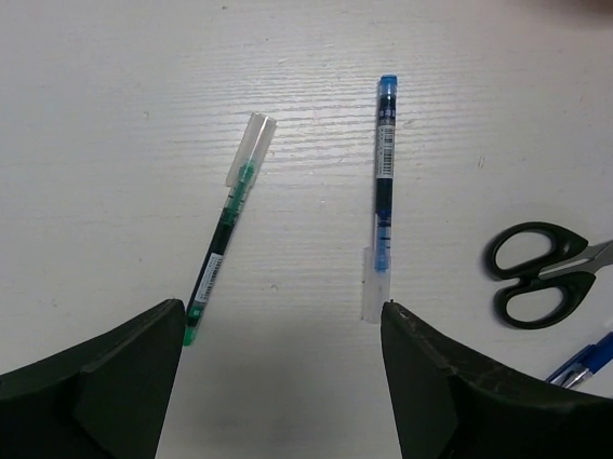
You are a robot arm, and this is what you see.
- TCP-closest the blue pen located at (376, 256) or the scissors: The blue pen.
